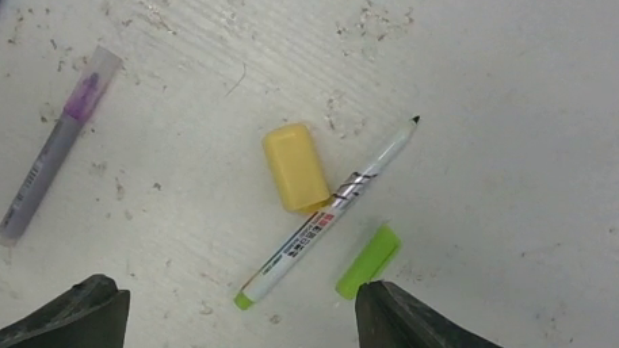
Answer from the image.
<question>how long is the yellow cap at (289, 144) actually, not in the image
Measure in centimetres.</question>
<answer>roughly 4.3cm</answer>
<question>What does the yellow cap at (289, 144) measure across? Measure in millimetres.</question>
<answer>roughly 23mm</answer>
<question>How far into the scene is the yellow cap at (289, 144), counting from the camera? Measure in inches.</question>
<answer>roughly 11.3in</answer>
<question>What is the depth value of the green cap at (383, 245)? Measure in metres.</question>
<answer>roughly 0.295m</answer>
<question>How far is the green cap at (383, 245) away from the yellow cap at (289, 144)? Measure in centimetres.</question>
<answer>roughly 7.0cm</answer>
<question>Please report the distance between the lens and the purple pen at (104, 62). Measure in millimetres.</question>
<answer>roughly 301mm</answer>
